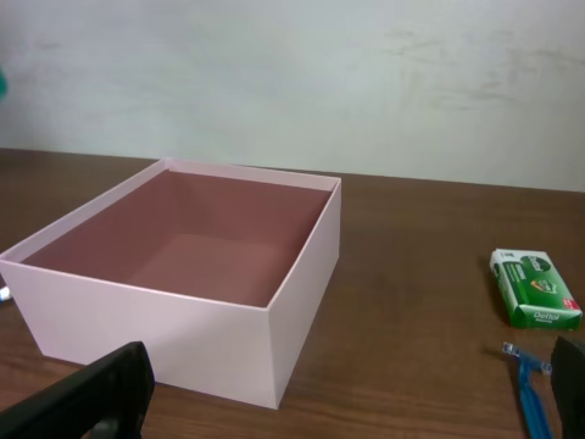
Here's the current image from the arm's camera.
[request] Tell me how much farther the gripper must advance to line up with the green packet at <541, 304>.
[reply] roughly 20.4 centimetres
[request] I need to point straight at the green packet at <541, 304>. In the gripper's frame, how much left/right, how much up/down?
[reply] 16.9 centimetres right / 13.4 centimetres down
